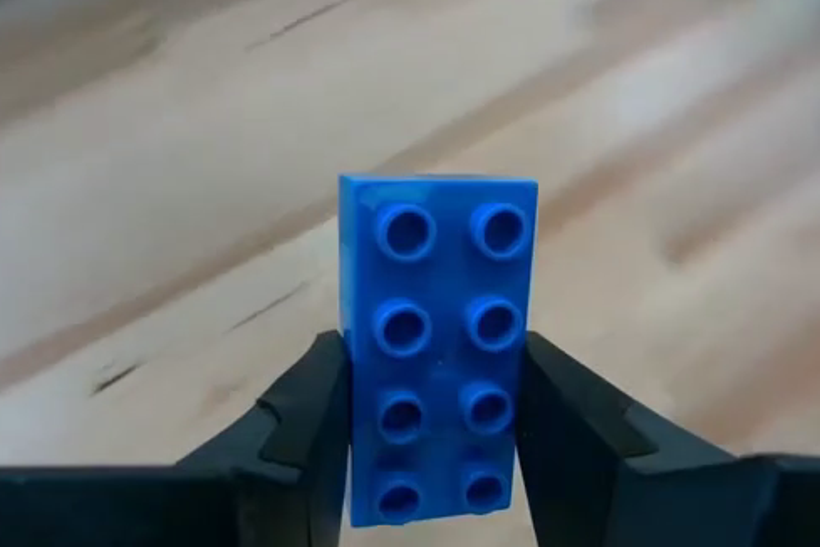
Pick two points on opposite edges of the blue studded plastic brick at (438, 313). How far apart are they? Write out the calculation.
True size ≈ 6.5 cm
Opposite edges: (438, 177), (438, 517)
Size in pixels = 517 - 177 = 340 px
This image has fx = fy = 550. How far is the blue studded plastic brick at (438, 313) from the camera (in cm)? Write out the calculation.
Distance = focal length * true size / size in pixels = 550 * 6.5 / 340 = 10.5 cm
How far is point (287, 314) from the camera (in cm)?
17.1
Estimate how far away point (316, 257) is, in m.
0.173
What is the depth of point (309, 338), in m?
0.174
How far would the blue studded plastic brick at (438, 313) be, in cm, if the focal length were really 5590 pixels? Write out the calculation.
Distance = focal length * true size / size in pixels = 5590 * 6.5 / 340 = 106.9 cm
